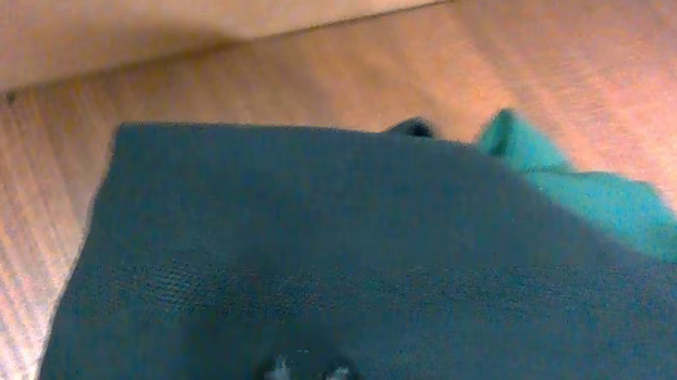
**Depth estimate for the spot at pixel column 41, row 246, please. In m, please. Just the number.**
0.186

**How much distance separates the camera from the spot at pixel column 130, row 14 in m? Just the number.**
0.209

**what is distance of the spot at pixel column 595, row 125 to the camera
In m, please. Just the number.**
0.291

**Which one is closer up, the spot at pixel column 20, row 289 or the spot at pixel column 345, row 115?**
spot at pixel column 20, row 289

**Checking: how far is the spot at pixel column 41, row 246 from the spot at pixel column 72, row 128 in m? Just the number.**
0.057

**In three-dimensional space, how far apart are the spot at pixel column 345, row 115 and the spot at pixel column 130, row 14 in m? Just the number.**
0.110

**I'm wondering how far the spot at pixel column 595, row 125 is from the spot at pixel column 114, row 100. In m, please. Just the number.**
0.264

